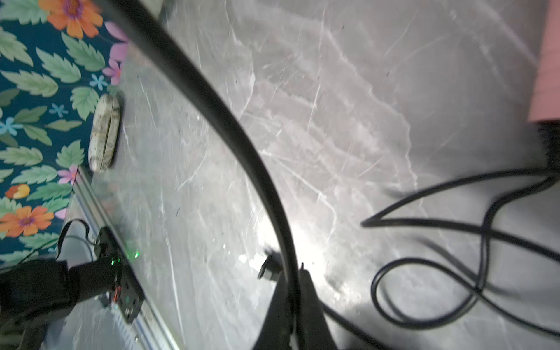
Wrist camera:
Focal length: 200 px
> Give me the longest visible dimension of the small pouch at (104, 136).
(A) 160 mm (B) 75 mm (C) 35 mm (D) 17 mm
A
